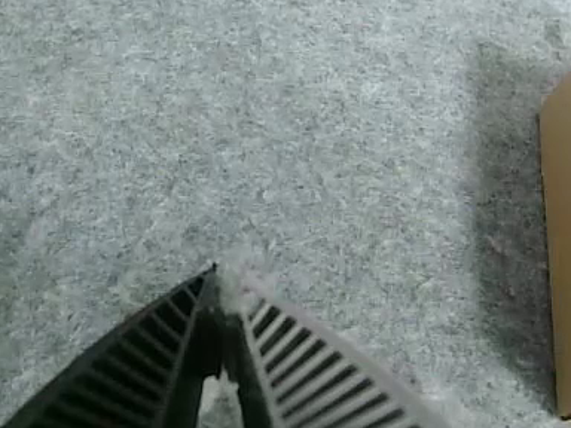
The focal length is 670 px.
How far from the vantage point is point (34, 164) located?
9.91 inches

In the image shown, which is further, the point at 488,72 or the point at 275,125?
the point at 488,72

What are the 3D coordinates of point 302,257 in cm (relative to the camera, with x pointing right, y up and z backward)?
(0.7, -1.7, -25.8)

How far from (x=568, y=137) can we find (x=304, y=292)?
0.134m

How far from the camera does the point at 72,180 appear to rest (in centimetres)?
25.2

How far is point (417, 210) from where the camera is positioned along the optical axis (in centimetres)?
28.1

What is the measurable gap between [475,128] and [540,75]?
5.8 cm

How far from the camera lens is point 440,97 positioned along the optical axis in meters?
0.316

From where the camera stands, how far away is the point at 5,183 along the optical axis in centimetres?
24.5

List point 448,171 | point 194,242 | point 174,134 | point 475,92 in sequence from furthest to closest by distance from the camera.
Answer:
1. point 475,92
2. point 448,171
3. point 174,134
4. point 194,242

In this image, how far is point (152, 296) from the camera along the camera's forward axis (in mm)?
237

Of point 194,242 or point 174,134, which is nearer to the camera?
point 194,242

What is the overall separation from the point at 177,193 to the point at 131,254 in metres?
0.031

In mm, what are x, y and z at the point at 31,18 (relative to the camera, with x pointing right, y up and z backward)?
(-110, 85, -285)

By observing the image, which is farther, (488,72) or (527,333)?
(488,72)

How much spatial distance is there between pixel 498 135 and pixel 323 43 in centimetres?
9.2

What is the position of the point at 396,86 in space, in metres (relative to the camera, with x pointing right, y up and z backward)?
(0.052, 0.059, -0.313)

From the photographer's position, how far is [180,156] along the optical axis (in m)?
0.268

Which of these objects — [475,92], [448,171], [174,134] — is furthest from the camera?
[475,92]

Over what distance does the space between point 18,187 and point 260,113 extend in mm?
104

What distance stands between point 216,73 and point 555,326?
0.173m

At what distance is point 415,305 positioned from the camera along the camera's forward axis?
0.849ft

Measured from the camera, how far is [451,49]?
1.095ft
